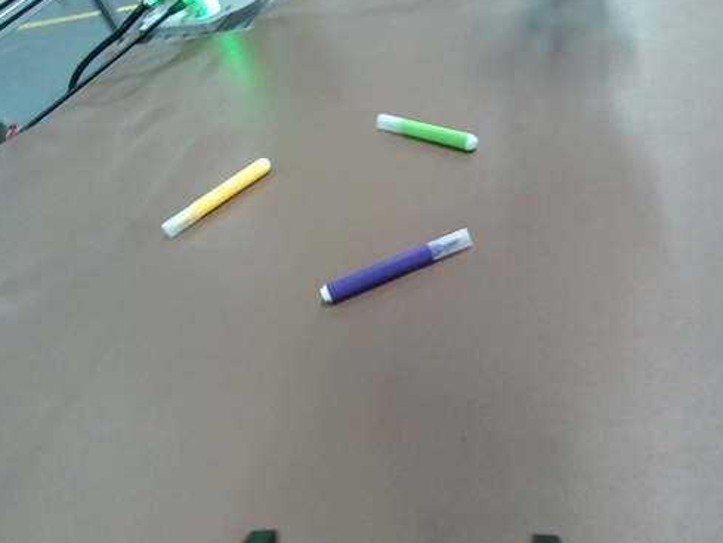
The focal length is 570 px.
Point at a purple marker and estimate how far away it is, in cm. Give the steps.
Location: (362, 280)
Edges: (321, 297), (469, 236)
Span in the image = √((469 − 321)² + (297 − 236)²) = 160 px
Physical span ≈ 13.2 cm
Distance from the camera = focal length × physical span / span in the image = 570 × 13.2 / 160 = 47.0 cm
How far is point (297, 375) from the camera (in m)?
0.432
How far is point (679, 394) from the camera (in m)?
0.358
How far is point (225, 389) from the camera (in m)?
0.437
